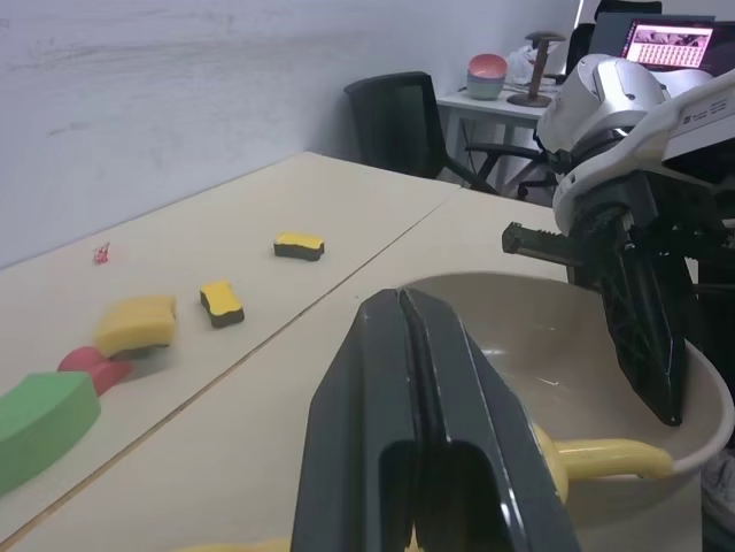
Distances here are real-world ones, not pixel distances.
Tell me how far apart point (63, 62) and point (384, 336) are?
64.7 cm

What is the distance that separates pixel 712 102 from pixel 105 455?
365 millimetres

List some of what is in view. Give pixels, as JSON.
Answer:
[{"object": "bowl", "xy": [541, 335]}]

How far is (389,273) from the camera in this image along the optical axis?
0.501 metres

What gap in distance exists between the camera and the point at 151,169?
2.181 feet

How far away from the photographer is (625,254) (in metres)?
0.200

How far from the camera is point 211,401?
0.329m

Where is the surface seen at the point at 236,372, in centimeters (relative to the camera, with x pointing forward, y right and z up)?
(35.5, -10.2, -7.4)

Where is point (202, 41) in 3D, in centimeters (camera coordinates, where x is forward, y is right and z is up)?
(69.8, -25.5, 36.6)

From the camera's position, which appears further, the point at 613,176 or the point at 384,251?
the point at 384,251

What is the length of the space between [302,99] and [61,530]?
82.9 cm

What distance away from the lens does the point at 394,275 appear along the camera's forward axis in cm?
49.6

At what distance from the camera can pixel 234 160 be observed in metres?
0.799

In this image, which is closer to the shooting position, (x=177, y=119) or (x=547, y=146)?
(x=547, y=146)

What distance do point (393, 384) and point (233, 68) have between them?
0.818 metres

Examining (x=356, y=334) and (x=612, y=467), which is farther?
(x=612, y=467)

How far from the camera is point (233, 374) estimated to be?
0.352 meters

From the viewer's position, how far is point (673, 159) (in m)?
0.174
